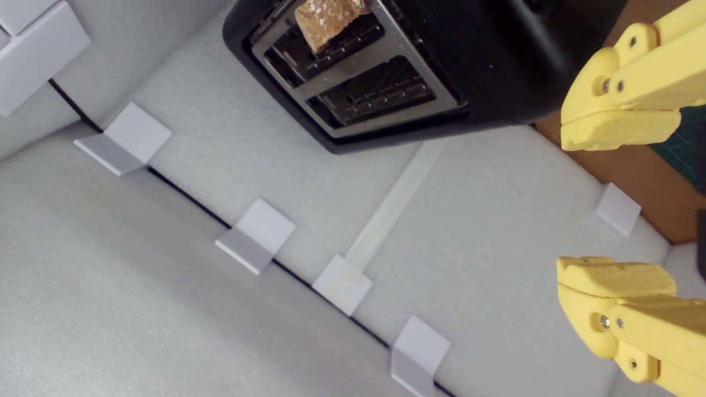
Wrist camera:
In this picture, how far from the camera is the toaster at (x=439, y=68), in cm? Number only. 34.8
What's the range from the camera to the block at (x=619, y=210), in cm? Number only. 73.4
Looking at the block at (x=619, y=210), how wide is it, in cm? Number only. 8.0
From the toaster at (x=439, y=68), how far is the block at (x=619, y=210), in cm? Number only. 58.0
